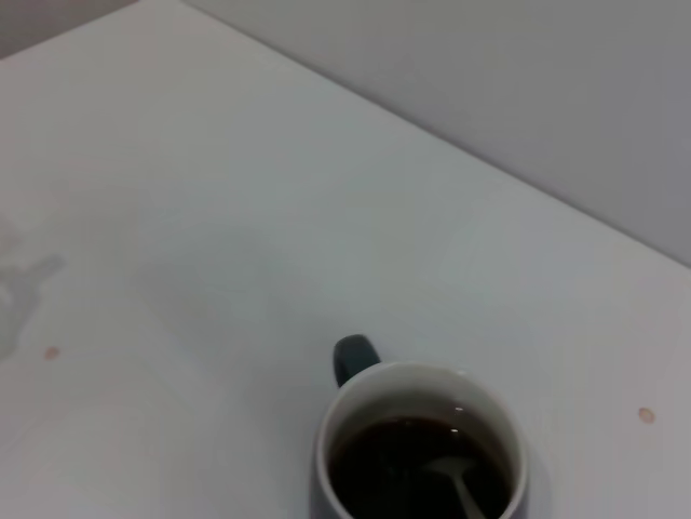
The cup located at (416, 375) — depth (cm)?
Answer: 29
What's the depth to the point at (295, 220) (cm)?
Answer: 45
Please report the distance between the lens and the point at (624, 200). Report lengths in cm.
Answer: 42
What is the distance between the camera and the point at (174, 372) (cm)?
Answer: 37
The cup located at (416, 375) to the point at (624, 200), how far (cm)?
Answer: 21
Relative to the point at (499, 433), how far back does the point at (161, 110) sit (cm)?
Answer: 26
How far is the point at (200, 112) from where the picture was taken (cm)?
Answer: 54
